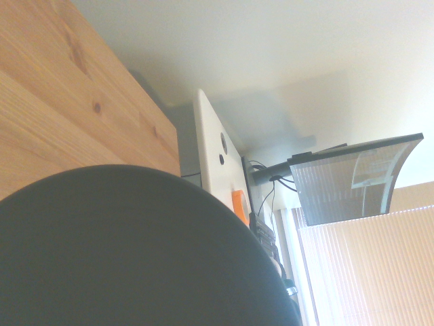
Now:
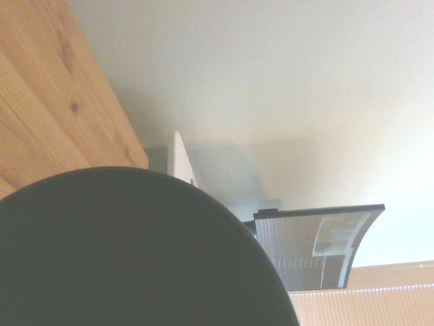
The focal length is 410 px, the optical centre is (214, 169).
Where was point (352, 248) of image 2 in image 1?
[392, 176]
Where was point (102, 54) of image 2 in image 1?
[112, 23]
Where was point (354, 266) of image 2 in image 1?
[396, 188]
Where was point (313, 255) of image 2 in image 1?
[352, 188]
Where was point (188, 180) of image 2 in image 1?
[217, 137]
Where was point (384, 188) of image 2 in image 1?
[422, 110]
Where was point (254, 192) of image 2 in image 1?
[286, 133]
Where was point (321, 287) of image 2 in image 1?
[363, 215]
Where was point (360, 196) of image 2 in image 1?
[397, 121]
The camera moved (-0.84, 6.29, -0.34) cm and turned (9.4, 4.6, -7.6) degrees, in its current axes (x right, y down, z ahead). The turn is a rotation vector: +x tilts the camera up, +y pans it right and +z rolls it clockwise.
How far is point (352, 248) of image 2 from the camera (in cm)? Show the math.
In image 1: (392, 176)
Lens distortion: small
Without the rotation = (392, 176) rotated by (-9.4, -4.6, 7.6) degrees = (350, 264)
Shift in y = 264 - 248 = 16 px
Pixels from centre = 264 - 169 = 95 px
Depth = (focal length * move down - pixels from centre * move ahead) / shift = (410 * 6.29 - 95 * (-0.34)) / 16 = (2578.9 - (-32.3)) / 16 = 2611.2 / 16 = 163.2 cm
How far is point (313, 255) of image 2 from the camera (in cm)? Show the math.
In image 1: (352, 188)
Lens distortion: small
Without the rotation = (352, 188) rotated by (-9.4, -4.6, 7.6) degrees = (311, 271)
Shift in y = 271 - 255 = 16 px
Pixels from centre = 271 - 169 = 102 px
Depth = (focal length * move down - pixels from centre * move ahead) / shift = (410 * 6.29 - 102 * (-0.34)) / 16 = (2578.9 - (-34.68)) / 16 = 2613.58 / 16 = 163.3 cm
